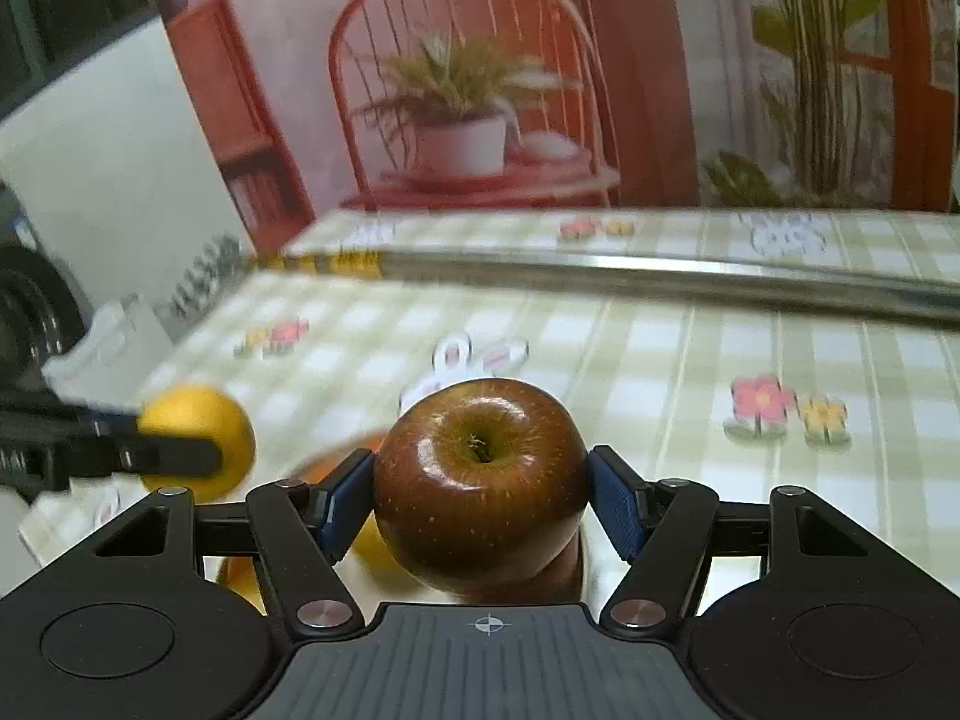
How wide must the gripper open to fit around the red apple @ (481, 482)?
Around 0.051 metres.
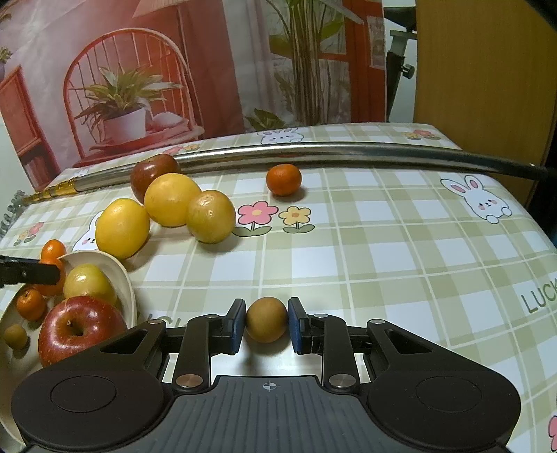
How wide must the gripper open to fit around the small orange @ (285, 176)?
Around 0.037 metres.
